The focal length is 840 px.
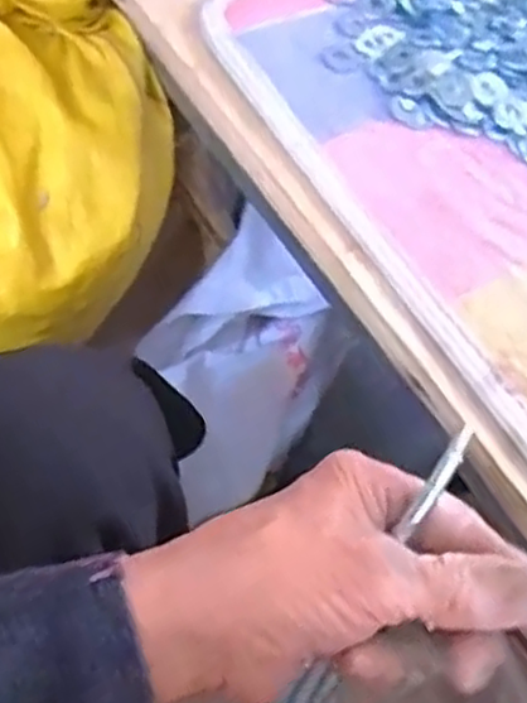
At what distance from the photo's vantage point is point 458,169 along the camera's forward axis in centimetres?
42.9

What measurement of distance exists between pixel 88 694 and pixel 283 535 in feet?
0.260

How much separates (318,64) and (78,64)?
0.183 meters

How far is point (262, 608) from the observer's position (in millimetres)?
279

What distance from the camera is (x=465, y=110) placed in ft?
1.447

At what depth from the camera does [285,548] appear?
0.284m

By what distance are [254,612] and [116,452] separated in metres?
0.119

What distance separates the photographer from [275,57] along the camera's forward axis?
1.463 feet

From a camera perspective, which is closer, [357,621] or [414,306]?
[357,621]

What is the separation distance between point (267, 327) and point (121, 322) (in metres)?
0.129

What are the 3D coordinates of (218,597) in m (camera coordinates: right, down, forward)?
(-0.015, 0.078, 0.279)

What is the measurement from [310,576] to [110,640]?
67 mm

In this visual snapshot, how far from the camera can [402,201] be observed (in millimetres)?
417

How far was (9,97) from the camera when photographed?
0.507 metres

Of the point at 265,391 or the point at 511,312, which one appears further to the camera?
the point at 265,391

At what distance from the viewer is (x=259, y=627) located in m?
0.280

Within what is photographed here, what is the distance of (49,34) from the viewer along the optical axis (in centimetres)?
55.5

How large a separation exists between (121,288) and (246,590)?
0.289 m

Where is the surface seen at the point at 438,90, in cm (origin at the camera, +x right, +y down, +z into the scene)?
(9.1, -13.7, 44.2)

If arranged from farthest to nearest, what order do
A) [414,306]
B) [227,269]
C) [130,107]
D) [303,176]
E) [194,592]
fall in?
[227,269]
[130,107]
[303,176]
[414,306]
[194,592]

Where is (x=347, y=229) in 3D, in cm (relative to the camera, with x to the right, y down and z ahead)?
(4.0, -5.9, 40.9)

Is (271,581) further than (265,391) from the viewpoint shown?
No

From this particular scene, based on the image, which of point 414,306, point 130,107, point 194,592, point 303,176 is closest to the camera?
point 194,592
